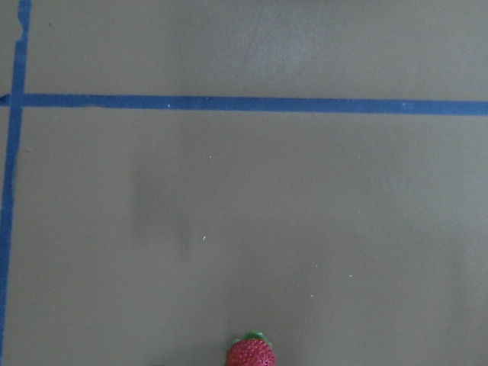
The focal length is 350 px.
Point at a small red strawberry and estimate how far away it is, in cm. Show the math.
Location: (253, 351)
Endpoints: (230, 348), (271, 348)
Size in the image = 271 - 230 = 41 px
True size ≈ 2.6 cm
Distance from the camera = focal length * true size / size in the image = 350 * 2.6 / 41 = 22.2 cm
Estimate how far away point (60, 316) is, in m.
0.245
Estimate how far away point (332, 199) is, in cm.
24.3
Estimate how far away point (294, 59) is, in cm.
25.0
